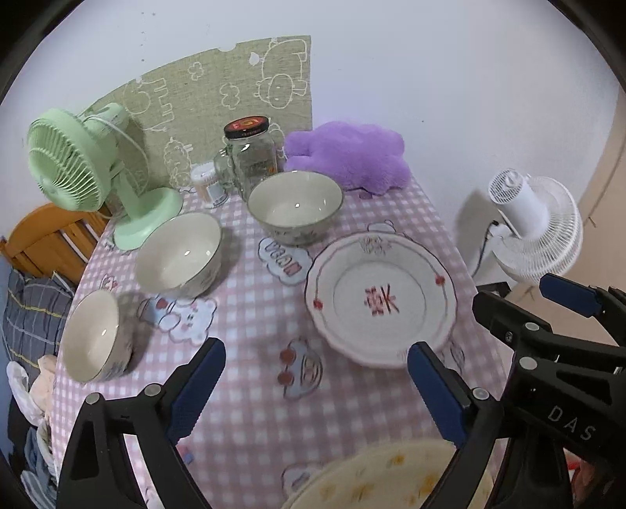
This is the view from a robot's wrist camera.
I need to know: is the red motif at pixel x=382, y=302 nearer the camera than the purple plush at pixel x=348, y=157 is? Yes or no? Yes
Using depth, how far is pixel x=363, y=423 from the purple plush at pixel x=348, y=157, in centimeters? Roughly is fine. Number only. 38
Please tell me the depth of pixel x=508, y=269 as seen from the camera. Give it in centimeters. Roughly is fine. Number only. 44
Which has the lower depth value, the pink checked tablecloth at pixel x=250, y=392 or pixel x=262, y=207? pink checked tablecloth at pixel x=250, y=392
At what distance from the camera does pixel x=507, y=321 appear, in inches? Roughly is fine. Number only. 3
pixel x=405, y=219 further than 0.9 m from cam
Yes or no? No
